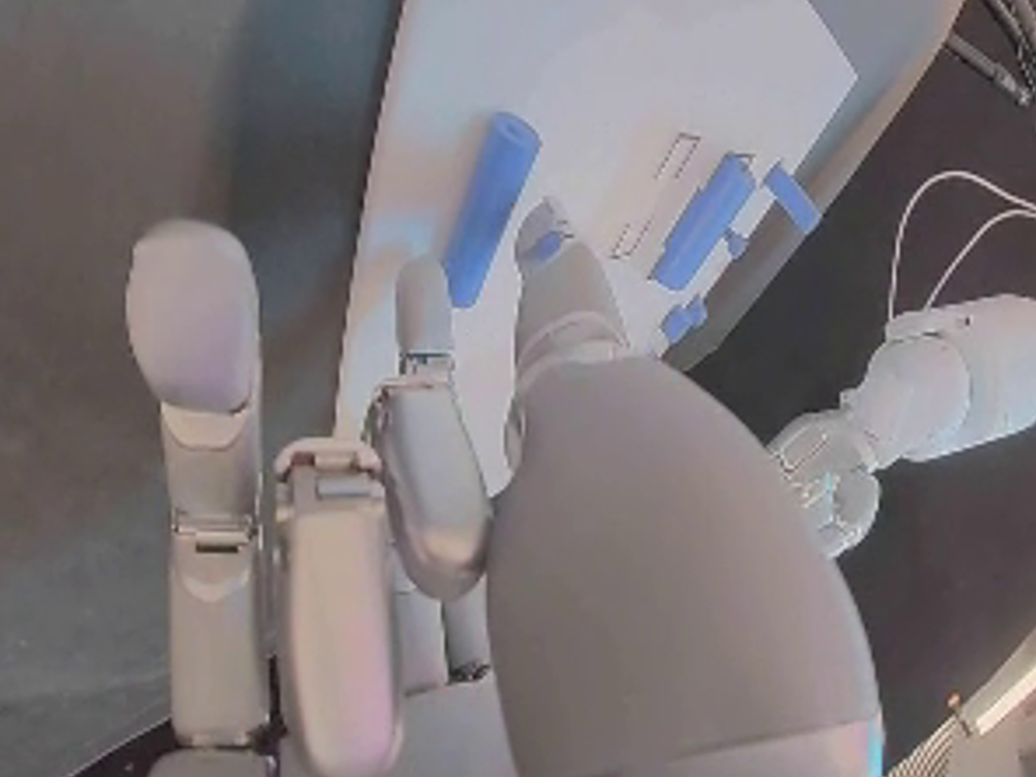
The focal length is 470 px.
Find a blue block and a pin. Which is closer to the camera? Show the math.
Blue block: at (705, 222), depth: about 19.3 cm
Pin: at (495, 204), depth: about 11.3 cm
Compare the depths: 11.3 < 19.3
Closer to the camera: pin
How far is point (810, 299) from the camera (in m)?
0.706
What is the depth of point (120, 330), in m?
0.084
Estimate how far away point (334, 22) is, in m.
0.075
